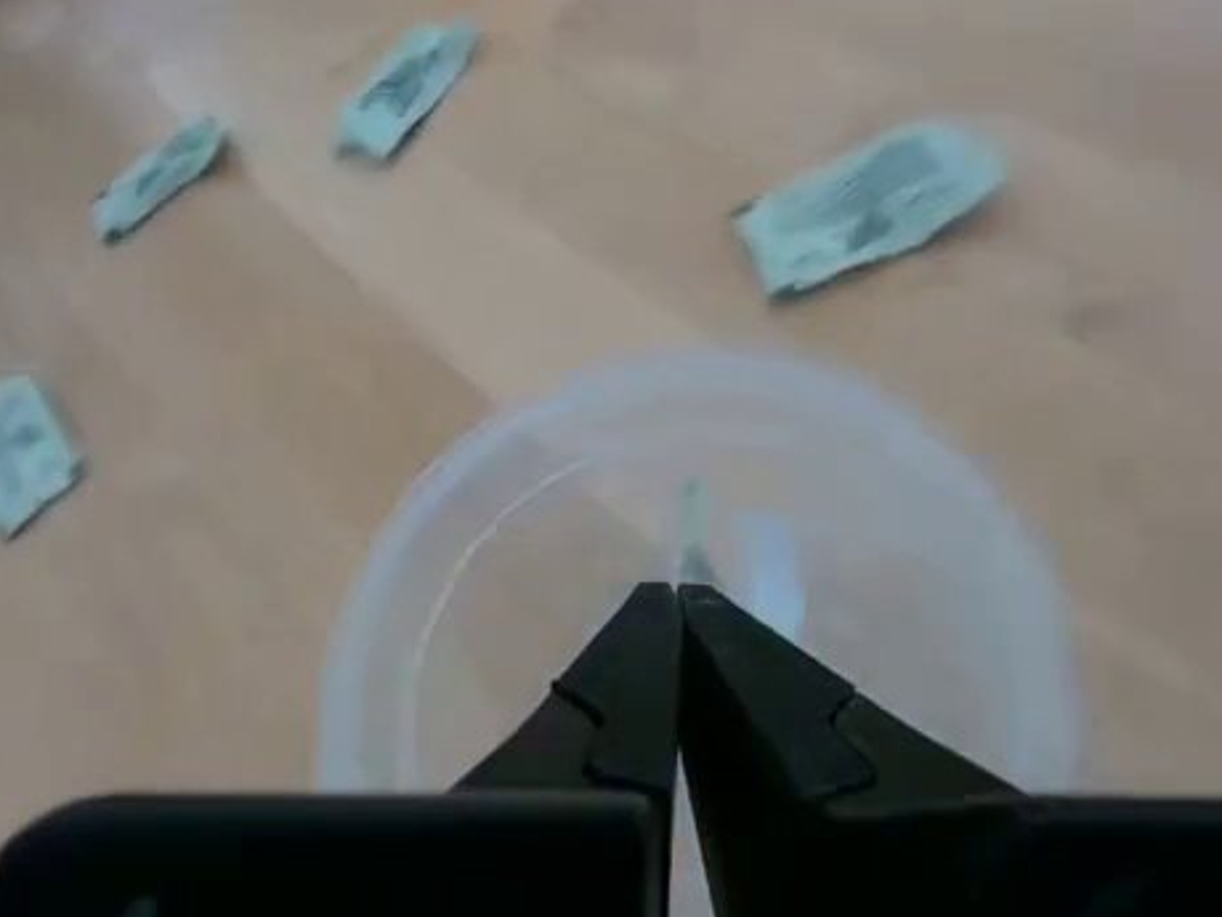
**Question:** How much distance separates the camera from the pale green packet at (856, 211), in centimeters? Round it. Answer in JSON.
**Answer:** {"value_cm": 21}

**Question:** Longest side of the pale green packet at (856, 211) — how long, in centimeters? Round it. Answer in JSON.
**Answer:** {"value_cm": 6}

